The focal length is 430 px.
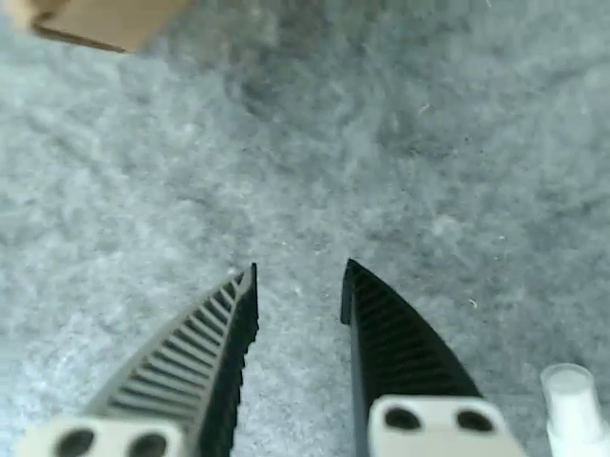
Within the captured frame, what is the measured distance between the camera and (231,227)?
0.15 meters

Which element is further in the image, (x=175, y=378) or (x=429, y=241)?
(x=429, y=241)

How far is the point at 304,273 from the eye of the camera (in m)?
0.16

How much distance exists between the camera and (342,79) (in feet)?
0.42

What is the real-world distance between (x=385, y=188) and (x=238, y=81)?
0.188 feet

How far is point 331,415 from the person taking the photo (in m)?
0.18

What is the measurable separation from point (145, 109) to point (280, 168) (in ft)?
0.15

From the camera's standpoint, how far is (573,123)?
0.13m

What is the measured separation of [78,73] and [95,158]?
0.03 metres

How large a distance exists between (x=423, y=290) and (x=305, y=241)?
0.156 ft

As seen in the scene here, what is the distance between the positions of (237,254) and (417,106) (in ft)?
0.25

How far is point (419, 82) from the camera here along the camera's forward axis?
128 mm

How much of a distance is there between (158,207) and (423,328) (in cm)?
9.4

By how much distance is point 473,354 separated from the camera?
16.9 cm

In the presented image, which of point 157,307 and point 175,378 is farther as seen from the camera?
point 157,307

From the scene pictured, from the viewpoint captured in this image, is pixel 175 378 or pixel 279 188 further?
pixel 279 188

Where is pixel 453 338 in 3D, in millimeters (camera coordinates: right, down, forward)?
(60, 43, 166)

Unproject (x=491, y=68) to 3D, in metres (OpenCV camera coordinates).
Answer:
(0.056, -0.046, 0.125)

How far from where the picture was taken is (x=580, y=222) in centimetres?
14.4

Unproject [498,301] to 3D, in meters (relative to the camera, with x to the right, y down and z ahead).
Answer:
(0.074, 0.027, 0.159)

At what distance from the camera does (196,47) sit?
0.414 ft
